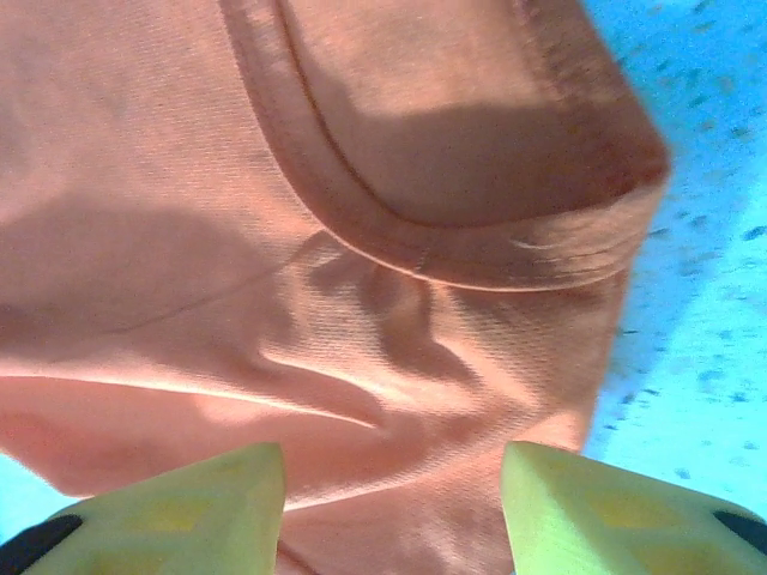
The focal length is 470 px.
**Which direction, up or down in its own view, must the hand go to point right at the t-shirt seen at (337, 230)?**
Up

**How far is the t-shirt seen at (337, 230) from where the picture was taken? In centimeters, please. No need to be exact. Don't use digits.**
Twelve centimetres

